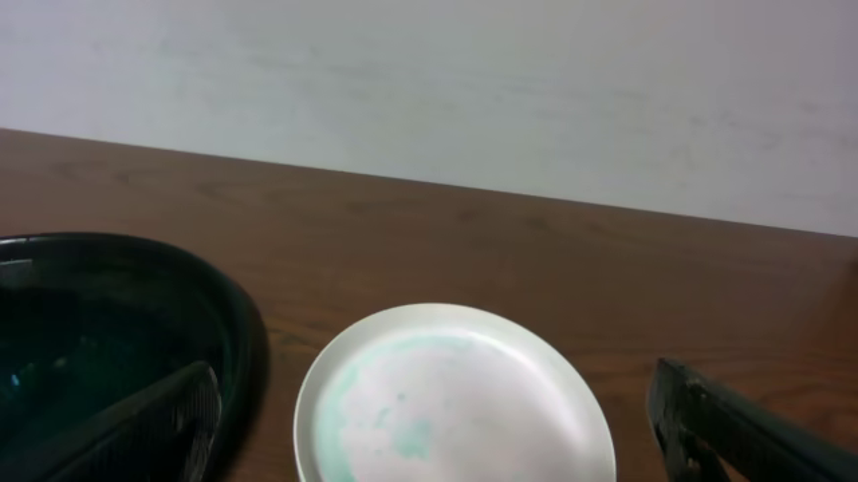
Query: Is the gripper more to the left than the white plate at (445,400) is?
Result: yes
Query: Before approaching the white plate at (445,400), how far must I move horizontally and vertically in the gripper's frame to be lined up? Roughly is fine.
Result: Shift 1cm to the right and 14cm down.
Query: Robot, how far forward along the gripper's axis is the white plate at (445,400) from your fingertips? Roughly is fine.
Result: Roughly 14cm ahead of the tips.
